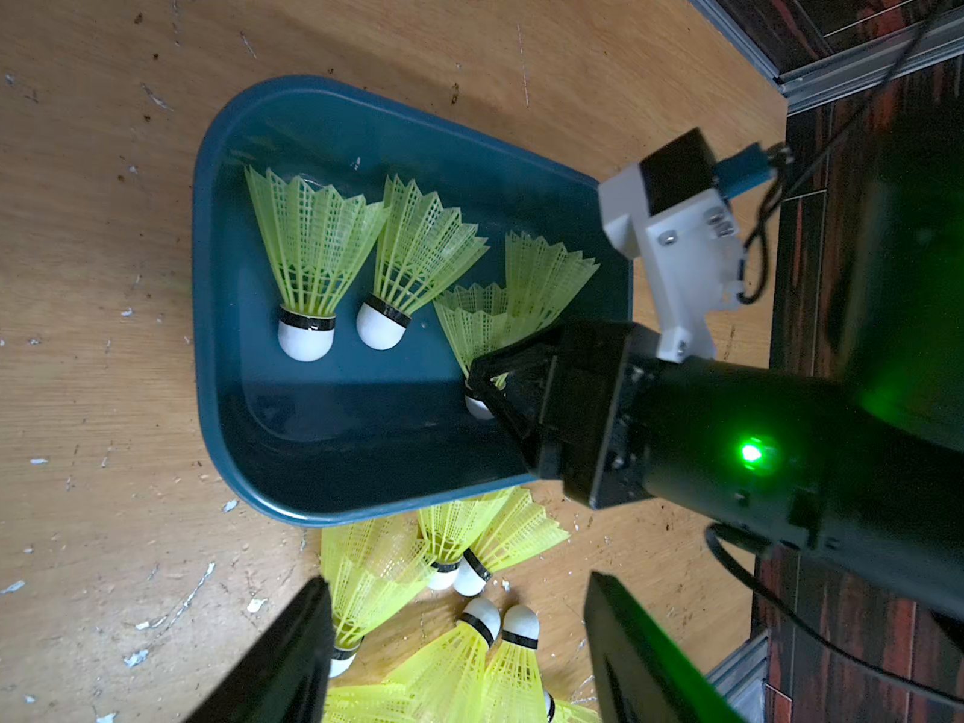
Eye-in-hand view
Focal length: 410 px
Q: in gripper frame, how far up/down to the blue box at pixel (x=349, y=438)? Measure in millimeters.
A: Move the gripper 53 mm down.
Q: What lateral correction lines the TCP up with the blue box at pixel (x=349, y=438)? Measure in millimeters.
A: Close to 57 mm left.
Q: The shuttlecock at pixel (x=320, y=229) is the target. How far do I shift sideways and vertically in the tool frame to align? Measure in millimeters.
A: Move 55 mm left and 58 mm up.
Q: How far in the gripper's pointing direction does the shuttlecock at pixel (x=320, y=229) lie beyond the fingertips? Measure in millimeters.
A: Around 117 mm to go.
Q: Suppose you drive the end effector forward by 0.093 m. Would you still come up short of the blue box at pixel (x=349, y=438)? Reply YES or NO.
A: YES.
